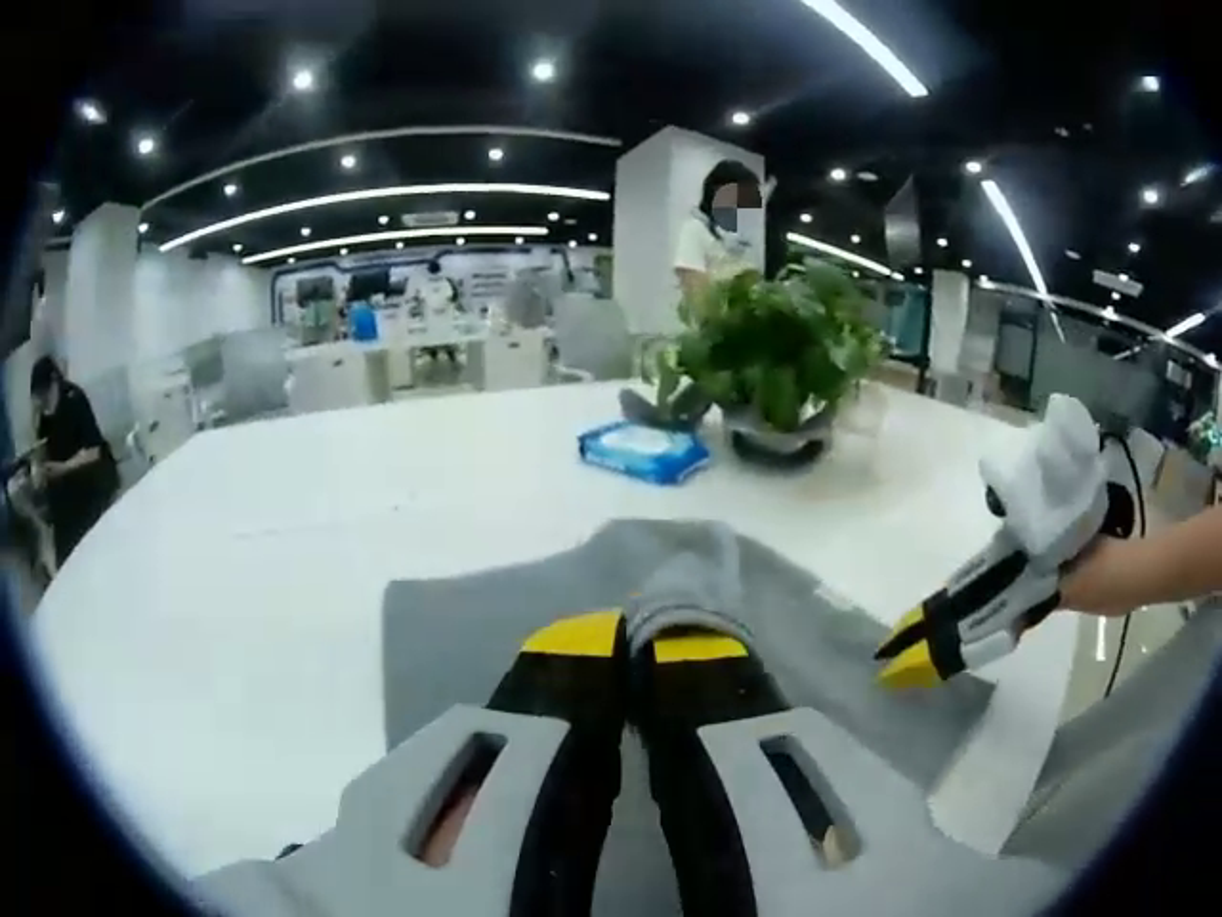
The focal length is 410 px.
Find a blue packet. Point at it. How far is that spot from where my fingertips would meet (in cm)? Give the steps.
Where the fingertips would meet: at (618, 601), depth ≈ 12.4 cm
Blue packet: at (659, 457), depth ≈ 53.1 cm
Ahead = object depth - fingertip depth = 53.1 - 12.4 = 40.7 cm
Right of the fingertips ≈ 4.5 cm
Down from the fingertips ≈ -3.3 cm
Straight-line distance = √(ahead² + right² + down²) = √(40.7² + 4.5² + (-3.3)²) = 41.1 cm
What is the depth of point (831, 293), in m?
0.509
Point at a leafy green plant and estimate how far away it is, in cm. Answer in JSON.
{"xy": [778, 348], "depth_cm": 50.9}
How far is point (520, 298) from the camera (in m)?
3.413
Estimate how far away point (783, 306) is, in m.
0.488
